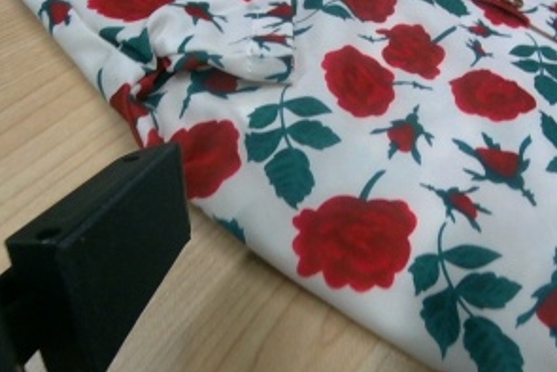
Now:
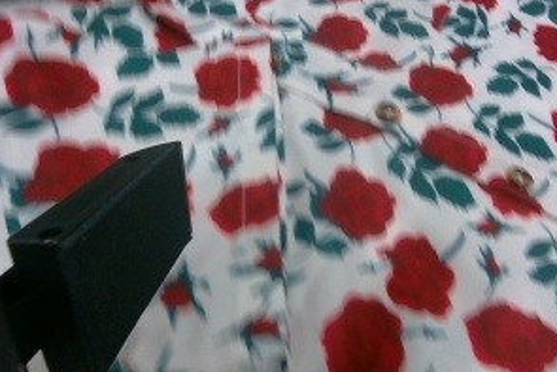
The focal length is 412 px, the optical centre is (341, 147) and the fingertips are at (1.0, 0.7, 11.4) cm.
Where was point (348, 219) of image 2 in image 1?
[352, 2]
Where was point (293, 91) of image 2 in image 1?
out of view
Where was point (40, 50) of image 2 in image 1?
out of view
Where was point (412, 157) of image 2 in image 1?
out of view
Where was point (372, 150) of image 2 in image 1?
out of view
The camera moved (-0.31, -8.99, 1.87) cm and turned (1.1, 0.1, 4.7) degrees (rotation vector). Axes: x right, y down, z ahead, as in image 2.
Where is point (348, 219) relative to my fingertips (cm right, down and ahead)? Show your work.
Match in image 1: (352, 2)
Lens distortion: small
Corrected for the turn = (352, 2) rotated by (-1.1, -0.1, -4.7) degrees = (340, 10)
Shift in y = 10 - 219 = -209 px
Pixels from centre = 10 - 147 = -137 px
Depth = (focal length * move down - pixels from centre * move ahead) / shift = (412 * (-8.99) - (-137) * 1.87) / (-209) = (-3703.88 - (-256.19)) / (-209) = -3447.69 / (-209) = 16.5 cm
Right of the camera = (x - centre x) * depth / focal length = (348 - 341) * 16.5 / 412 = 0.3 cm
Down from the camera = (y - centre y) * depth / focal length = (219 - 147) * 16.5 / 412 = 2.9 cm
From the fingertips = (right, down, depth) - fingertips = (0.3, 2.9, 16.5) - (1.0, 0.7, 11.4) = (-0.7, 2.2, 5.1) cm
Between the fingers? no
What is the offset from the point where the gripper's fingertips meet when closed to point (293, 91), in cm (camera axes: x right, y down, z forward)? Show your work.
Match in image 1: out of view, so can't triangulate
Estimated depth ≈ 20.5 cm
Right of the camera = (x - centre x) * depth / focal length = (293 - 341) * 20.5 / 412 = -2.4 cm
Down from the camera = (y - centre y) * depth / focal length = (91 - 147) * 20.5 / 412 = -2.8 cm
From the fingertips = (right, down, depth) - fingertips = (-2.4, -2.8, 20.5) - (1.0, 0.7, 11.4) = (-3.4, -3.5, 9.1) cm
Between the fingers? no
